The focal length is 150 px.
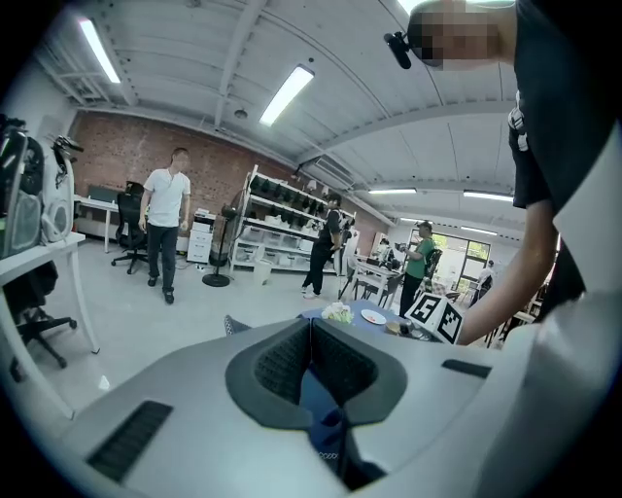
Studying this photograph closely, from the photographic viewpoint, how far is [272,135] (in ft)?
9.092

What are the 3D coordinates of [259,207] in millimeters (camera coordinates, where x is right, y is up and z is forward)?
(-1127, 862, 3115)

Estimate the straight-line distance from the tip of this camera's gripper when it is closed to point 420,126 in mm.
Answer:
2821

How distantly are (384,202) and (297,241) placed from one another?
3797 millimetres

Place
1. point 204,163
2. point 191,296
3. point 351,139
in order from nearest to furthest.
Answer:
point 191,296
point 351,139
point 204,163

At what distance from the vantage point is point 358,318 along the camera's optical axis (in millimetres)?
784

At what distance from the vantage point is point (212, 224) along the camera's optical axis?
98.08 inches

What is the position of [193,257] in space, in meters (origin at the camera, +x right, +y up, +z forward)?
(-2.122, -0.197, 2.262)

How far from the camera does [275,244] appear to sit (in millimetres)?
3178

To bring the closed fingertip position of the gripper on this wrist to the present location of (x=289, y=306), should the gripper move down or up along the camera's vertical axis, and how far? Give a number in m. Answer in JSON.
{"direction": "down", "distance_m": 0.813}

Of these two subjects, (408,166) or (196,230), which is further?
(408,166)

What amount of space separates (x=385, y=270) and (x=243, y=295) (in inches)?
87.95

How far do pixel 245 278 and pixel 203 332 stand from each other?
4.802ft

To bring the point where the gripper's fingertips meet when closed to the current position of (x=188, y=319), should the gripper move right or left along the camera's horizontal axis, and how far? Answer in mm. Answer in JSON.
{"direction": "left", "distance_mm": 1206}

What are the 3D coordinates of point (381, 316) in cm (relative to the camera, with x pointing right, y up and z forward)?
(45.4, -45.2, 84.1)

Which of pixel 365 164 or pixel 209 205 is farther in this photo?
pixel 365 164

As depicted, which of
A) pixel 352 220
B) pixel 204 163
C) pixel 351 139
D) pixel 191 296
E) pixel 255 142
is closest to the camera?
pixel 191 296

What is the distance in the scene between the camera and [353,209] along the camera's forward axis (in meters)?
5.069

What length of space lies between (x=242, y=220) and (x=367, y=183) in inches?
135.68

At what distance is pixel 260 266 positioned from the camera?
245.5 cm

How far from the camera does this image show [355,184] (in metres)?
4.314

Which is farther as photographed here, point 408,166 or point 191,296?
point 408,166

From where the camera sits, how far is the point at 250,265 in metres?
2.806

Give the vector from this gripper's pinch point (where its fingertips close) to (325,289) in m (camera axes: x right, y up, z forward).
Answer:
(0.302, -0.877, 2.991)

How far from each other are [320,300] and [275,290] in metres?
0.803

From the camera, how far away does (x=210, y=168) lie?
2.530 m

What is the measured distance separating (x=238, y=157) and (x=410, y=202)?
17.191 ft
